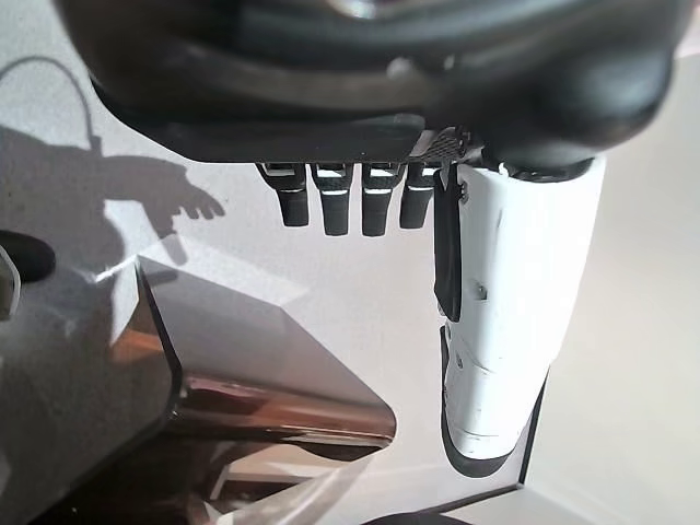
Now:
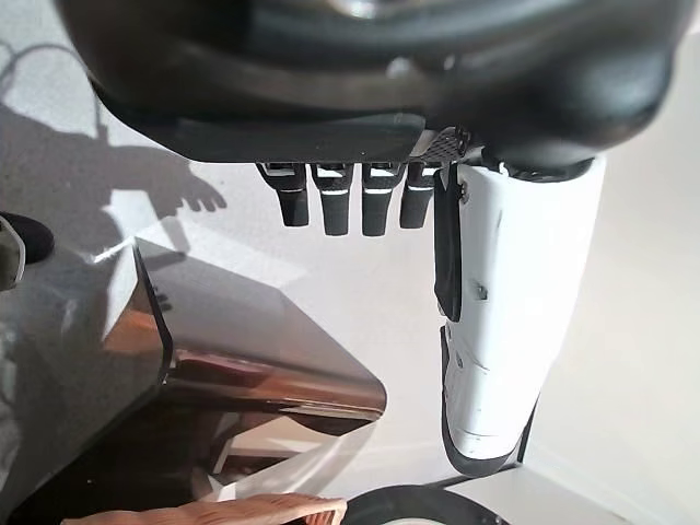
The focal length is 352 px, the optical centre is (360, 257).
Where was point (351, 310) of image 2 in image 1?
[353, 328]
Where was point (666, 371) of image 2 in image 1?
[669, 389]
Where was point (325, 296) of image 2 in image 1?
[327, 315]
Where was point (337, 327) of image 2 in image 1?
[339, 346]
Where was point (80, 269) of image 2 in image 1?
[81, 289]
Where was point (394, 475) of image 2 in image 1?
[395, 499]
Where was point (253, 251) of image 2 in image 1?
[255, 268]
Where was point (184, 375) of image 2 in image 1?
[193, 405]
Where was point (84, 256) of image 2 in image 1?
[86, 275]
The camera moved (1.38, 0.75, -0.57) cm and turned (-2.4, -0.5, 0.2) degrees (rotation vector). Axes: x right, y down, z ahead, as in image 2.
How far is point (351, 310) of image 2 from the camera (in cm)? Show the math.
Match in image 1: (353, 328)
Lens distortion: small
Corrected for the turn = (353, 328) rotated by (2.4, 0.5, -0.2) degrees = (356, 313)
Shift in x = 356 - 351 = 5 px, too small to triangulate
Depth ~ 90.2 cm
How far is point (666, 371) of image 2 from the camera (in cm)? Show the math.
Match in image 1: (669, 389)
Lens distortion: small
Corrected for the turn = (669, 389) rotated by (2.4, 0.5, -0.2) degrees = (670, 372)
Shift in x = 670 - 666 = 4 px, too small to triangulate
Depth ~ 133.4 cm
